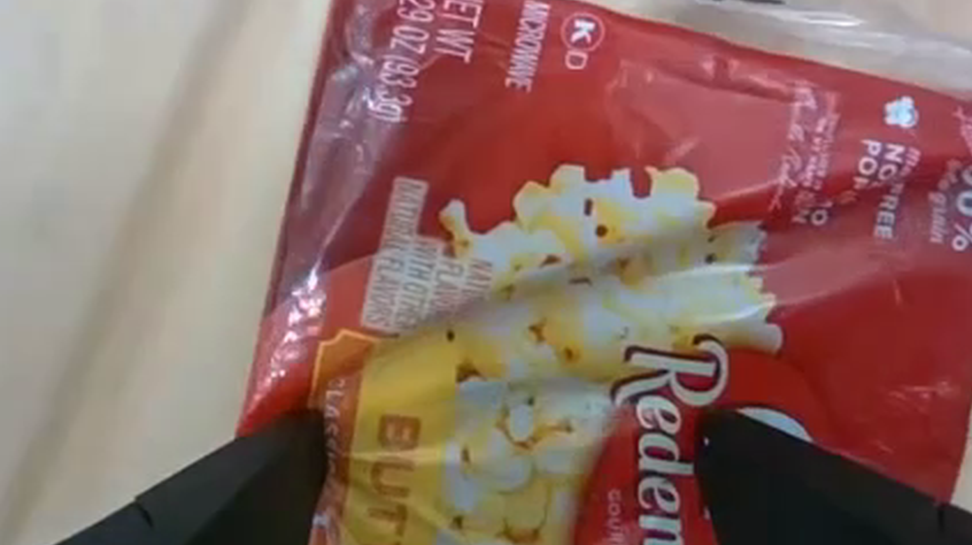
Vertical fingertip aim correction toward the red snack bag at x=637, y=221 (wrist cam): up
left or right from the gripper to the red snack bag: right
